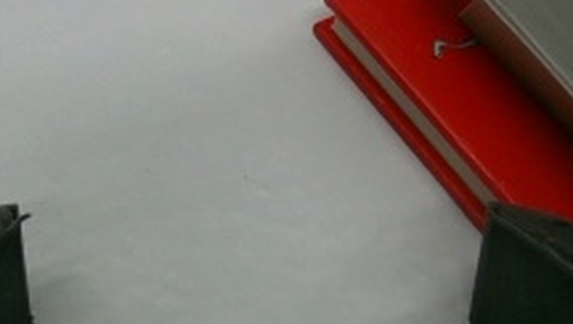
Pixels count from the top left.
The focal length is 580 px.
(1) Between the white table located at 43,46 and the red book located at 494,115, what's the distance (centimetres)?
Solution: 10 centimetres.
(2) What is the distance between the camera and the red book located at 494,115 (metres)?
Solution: 0.12 metres.
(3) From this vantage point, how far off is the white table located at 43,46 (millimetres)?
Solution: 128 millimetres.
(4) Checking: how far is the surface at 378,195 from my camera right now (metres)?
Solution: 0.12 metres.
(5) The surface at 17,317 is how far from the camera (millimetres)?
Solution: 79 millimetres.
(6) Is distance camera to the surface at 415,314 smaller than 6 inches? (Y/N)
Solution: Y.
